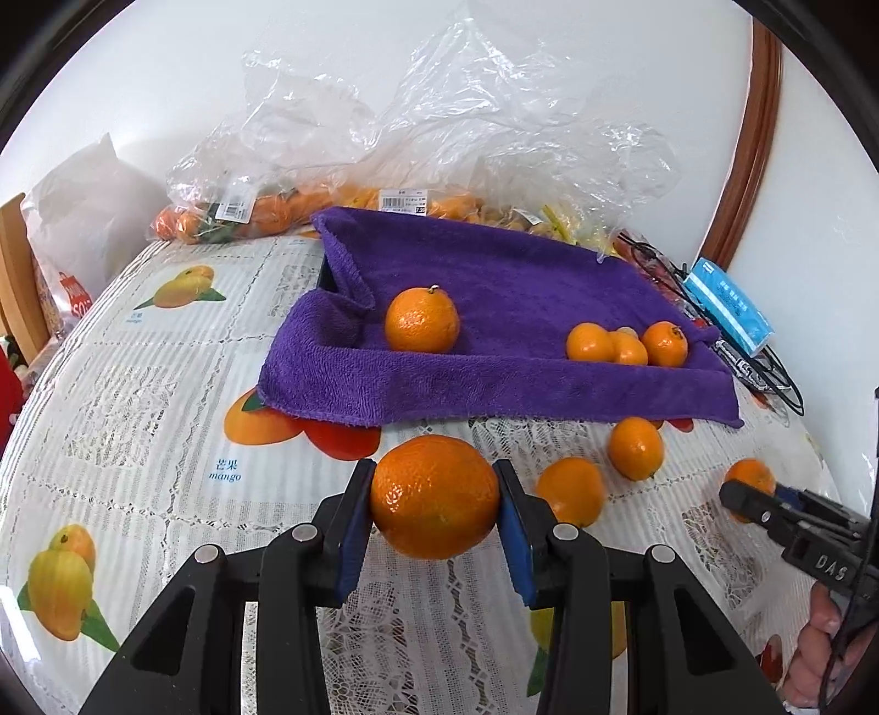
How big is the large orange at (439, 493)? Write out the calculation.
True span ≈ 3.9 cm
Endpoints: (379, 530), (489, 463)
Span in pixels = √((489 - 379)² + (530 - 463)²) = 129 px
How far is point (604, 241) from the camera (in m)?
0.309
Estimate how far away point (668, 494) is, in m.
0.161
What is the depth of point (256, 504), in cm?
12.2
